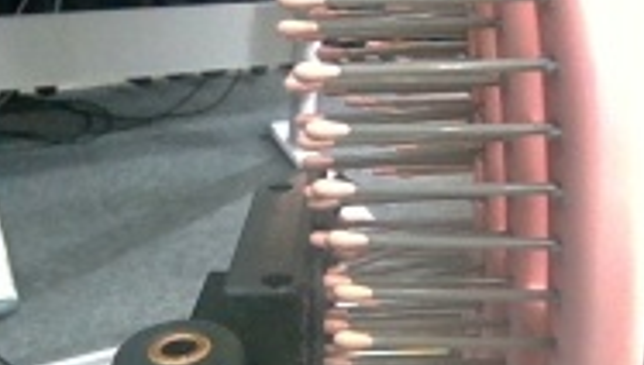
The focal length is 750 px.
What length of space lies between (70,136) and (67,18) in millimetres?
427

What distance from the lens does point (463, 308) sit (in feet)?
0.266

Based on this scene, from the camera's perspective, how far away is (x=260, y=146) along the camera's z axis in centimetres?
190.8

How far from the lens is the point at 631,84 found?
0.066 m

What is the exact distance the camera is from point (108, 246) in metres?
1.519

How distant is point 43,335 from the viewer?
1300 millimetres

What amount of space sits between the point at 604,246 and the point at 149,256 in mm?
1485

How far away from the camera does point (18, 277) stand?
1417 millimetres

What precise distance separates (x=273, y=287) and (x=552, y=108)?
3.6cm

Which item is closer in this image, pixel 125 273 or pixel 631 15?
pixel 631 15

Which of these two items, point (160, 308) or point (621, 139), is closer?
point (621, 139)

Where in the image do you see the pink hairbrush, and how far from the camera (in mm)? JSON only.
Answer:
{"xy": [487, 222], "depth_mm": 80}

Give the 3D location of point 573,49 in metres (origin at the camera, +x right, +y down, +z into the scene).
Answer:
(0.023, -0.012, 0.067)

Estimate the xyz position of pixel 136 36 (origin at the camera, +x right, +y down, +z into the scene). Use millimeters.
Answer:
(-386, -304, 1590)

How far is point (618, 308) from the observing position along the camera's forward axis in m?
0.071

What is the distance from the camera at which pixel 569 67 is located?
0.068 meters

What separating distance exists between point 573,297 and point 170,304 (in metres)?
1.371

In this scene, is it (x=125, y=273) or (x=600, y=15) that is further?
(x=125, y=273)
